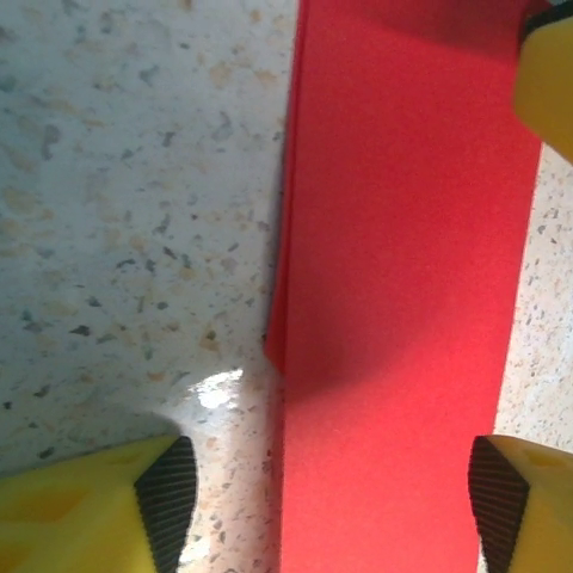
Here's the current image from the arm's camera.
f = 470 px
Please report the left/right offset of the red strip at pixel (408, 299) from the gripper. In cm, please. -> Just about 2.0 cm to the right.
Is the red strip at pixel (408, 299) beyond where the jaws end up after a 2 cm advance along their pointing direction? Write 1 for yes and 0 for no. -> 1
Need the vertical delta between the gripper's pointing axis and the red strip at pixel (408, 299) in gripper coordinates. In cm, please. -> 1.5 cm up in the wrist view.
